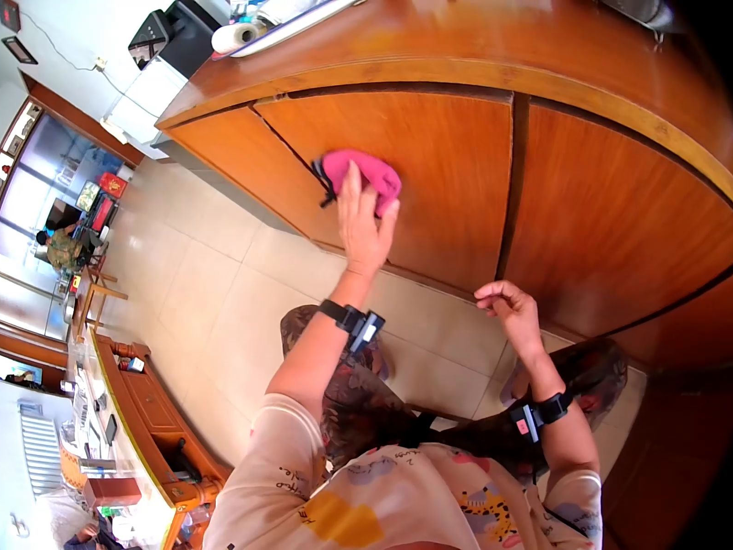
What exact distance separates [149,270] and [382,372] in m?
1.992

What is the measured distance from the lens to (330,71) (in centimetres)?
20.7

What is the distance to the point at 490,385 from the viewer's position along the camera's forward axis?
76.3 cm

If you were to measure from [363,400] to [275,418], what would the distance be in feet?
0.833

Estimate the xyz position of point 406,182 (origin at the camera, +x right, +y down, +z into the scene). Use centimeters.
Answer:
(5.8, -12.8, 38.0)

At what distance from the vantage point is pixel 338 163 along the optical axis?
0.357 meters

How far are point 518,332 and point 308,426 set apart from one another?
0.961 feet

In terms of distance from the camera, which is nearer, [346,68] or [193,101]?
[346,68]

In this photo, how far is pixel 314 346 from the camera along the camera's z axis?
14.83 inches

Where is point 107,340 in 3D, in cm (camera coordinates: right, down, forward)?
(-151.7, 39.5, 110.7)

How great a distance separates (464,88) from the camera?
188 mm

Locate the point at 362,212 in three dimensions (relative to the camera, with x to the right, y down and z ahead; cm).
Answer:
(-0.4, -8.4, 37.7)

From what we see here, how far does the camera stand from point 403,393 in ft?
2.783

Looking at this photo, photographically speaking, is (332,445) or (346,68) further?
(332,445)

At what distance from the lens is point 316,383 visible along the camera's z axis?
14.50 inches

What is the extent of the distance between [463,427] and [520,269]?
297 mm

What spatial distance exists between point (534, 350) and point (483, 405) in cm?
54.5

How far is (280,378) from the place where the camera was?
35.6 centimetres

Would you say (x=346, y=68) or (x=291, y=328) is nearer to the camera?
(x=346, y=68)

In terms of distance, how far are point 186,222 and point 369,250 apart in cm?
181.1

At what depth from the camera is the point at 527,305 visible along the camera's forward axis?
1.093ft
